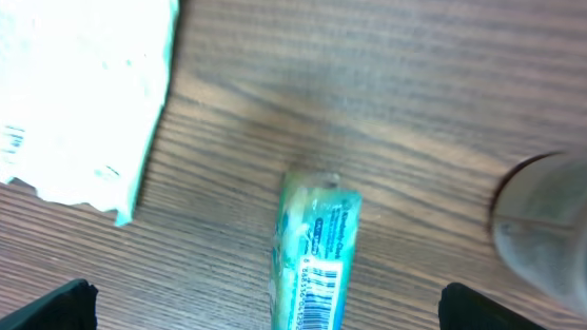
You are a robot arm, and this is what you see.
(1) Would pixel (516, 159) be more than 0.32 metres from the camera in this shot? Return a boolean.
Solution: False
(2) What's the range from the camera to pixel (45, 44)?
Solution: Around 0.143 metres
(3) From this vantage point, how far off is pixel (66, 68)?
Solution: Around 0.146 metres
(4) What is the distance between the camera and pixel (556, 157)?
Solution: Around 0.163 metres
